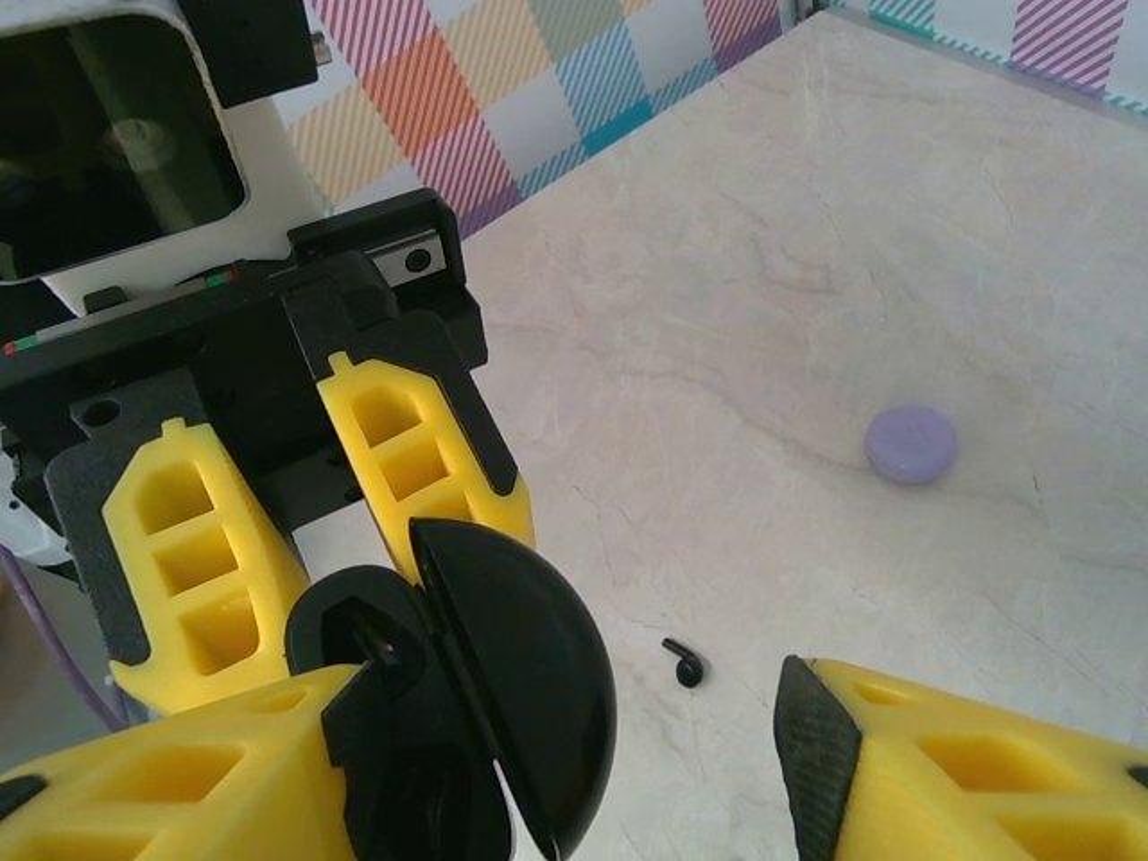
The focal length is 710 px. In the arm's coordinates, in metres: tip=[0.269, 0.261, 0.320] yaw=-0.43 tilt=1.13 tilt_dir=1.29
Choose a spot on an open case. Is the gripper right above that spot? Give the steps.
Open case: at (487, 702)
Going straight down, the gripper lands at: (585, 706)
Error right in the picture ≈ -0.012 m
Error up in the picture ≈ 0.001 m
Picture right, in the arm's axes = (cos(yaw), sin(yaw)) = (cos(-0.43), sin(-0.43)) = (0.909, -0.417)
Picture up, in the arm's axes = (-sin(yaw), cos(yaw)) = (0.417, 0.909)
Move = error right × picture right + error up × picture up = -0.012 × (0.909, -0.417) + 0.001 × (0.417, 0.909) = (-0.010, 0.006) m
New position = tip + move = (0.269, 0.261) + (-0.010, 0.006) = (0.259, 0.267) m
Distance to move = √((-0.010)² + 0.006²) = 0.012 m
Lined up (within 0.02 m)? 0.012 < 0.02, so yes
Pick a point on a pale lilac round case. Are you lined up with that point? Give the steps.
Pale lilac round case: at (913, 443)
Going straight down, the gripper lands at: (585, 706)
Error right in the picture ≈ 0.115 m
Error up in the picture ≈ 0.212 m
Picture right, in the arm's axes = (cos(yaw), sin(yaw)) = (cos(-0.43), sin(-0.43)) = (0.909, -0.417)
Picture up, in the arm's axes = (-sin(yaw), cos(yaw)) = (0.417, 0.909)
Move = error right × picture right + error up × picture up = 0.115 × (0.909, -0.417) + 0.212 × (0.417, 0.909) = (0.193, 0.145) m
New position = tip + move = (0.269, 0.261) + (0.193, 0.145) = (0.462, 0.406) m
Distance to move = √(0.193² + 0.145²) = 0.241 m
Lined up (within 0.02 m)? 0.241 ≥ 0.02, so no
